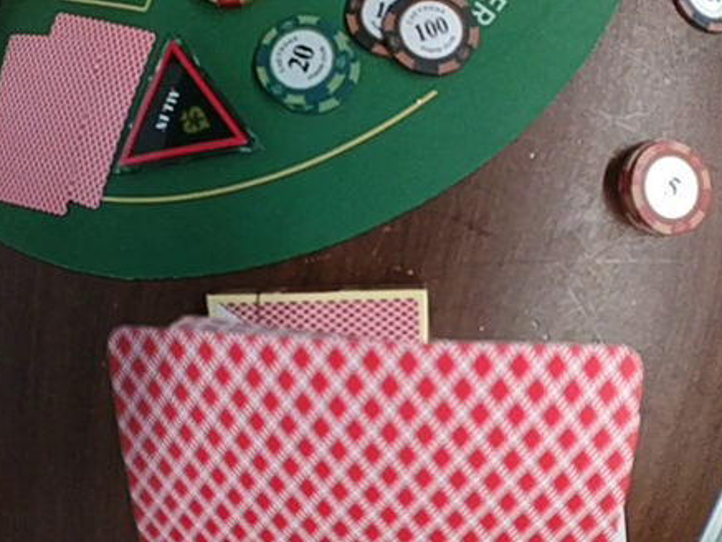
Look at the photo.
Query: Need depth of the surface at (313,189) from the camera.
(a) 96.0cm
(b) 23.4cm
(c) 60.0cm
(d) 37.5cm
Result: b
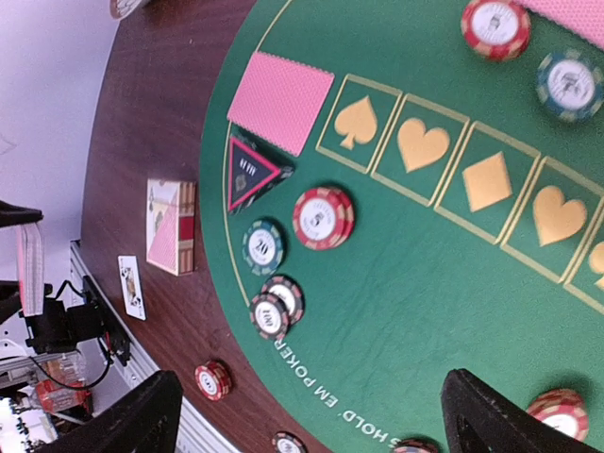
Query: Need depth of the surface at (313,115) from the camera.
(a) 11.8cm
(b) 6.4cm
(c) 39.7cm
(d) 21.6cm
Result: d
